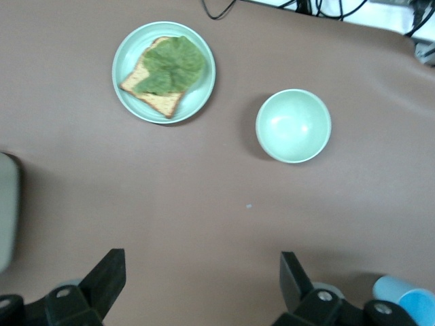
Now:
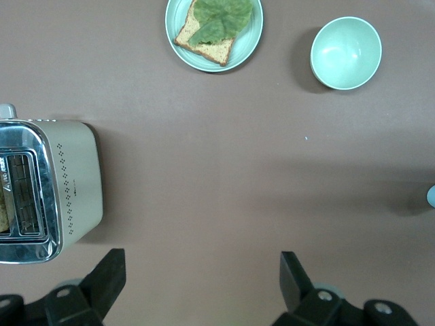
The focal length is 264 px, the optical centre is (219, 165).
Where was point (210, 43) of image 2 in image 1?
[155, 93]
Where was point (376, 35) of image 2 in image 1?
[325, 112]
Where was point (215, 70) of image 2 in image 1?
[158, 121]
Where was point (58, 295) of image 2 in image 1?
on the gripper
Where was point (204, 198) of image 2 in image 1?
[129, 256]
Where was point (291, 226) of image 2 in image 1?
[223, 301]
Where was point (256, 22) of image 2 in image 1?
[208, 80]
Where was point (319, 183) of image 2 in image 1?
[258, 256]
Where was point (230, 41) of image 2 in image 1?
[178, 95]
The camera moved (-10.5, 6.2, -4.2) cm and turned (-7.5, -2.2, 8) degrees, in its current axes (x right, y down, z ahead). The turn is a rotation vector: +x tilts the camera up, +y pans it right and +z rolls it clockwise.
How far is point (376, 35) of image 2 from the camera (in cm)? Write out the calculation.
Match in image 1: (325, 112)
Lens distortion: small
Corrected for the turn = (325, 112) rotated by (7.5, 2.2, -8) degrees = (330, 58)
Shift in x = 330 - 376 = -46 px
Pixels from centre = 330 - 219 = 111 px
Depth = (focal length · move right - pixels from centre · move ahead) / shift = (264 · (-10.5) - 111 · (-4.2)) / (-46) = (-2772 - (-466.2)) / (-46) = -2305.8 / (-46) = 50.1 cm
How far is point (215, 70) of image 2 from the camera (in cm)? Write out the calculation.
Match in image 1: (158, 121)
Lens distortion: small
Corrected for the turn = (158, 121) rotated by (7.5, 2.2, -8) degrees = (159, 94)
Shift in x = 159 - 215 = -56 px
Pixels from centre = 159 - 219 = -60 px
Depth = (focal length · move right - pixels from centre · move ahead) / shift = (264 · (-10.5) - (-60) · (-4.2)) / (-56) = (-2772 - 252) / (-56) = -3024 / (-56) = 54.0 cm
